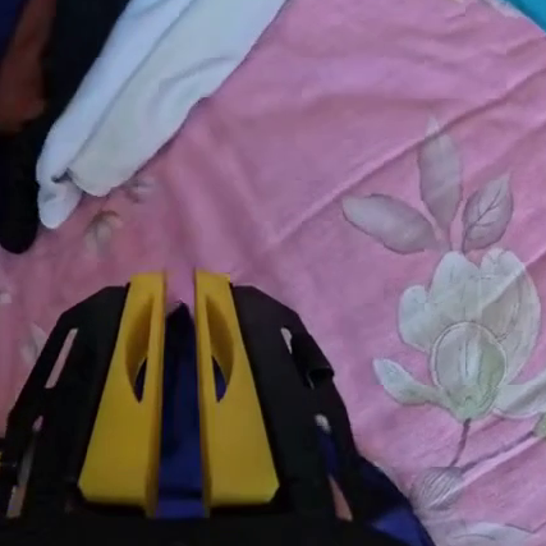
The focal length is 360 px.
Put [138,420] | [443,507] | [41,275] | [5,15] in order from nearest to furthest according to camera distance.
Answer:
[138,420] → [5,15] → [443,507] → [41,275]

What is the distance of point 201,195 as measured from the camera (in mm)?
233

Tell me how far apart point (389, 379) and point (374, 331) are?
0.027 meters

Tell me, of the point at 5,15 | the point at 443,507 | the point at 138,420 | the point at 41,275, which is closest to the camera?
the point at 138,420

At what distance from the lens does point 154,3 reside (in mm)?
180

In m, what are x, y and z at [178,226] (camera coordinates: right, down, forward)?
(-0.063, -0.031, 0.232)

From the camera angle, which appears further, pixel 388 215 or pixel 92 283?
pixel 92 283

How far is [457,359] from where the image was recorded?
18.1 centimetres

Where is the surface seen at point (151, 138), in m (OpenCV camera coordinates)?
(-0.084, -0.098, 0.236)

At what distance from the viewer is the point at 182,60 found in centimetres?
21.4

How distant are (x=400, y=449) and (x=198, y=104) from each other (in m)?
0.263

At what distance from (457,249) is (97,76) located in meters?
0.240

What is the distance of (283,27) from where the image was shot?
0.247 meters

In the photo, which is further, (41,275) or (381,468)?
(41,275)

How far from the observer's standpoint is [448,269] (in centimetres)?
19.0

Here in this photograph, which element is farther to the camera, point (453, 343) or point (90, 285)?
point (90, 285)

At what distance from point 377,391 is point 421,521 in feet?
0.266

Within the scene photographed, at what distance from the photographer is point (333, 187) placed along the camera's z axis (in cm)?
21.3

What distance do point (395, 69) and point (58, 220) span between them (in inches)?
11.01

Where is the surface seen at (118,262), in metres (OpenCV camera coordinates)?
(-0.108, -0.008, 0.235)

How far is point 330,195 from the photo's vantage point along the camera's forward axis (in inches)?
8.37

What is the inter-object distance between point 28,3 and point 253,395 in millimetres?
219

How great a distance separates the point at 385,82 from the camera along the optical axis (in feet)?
0.721
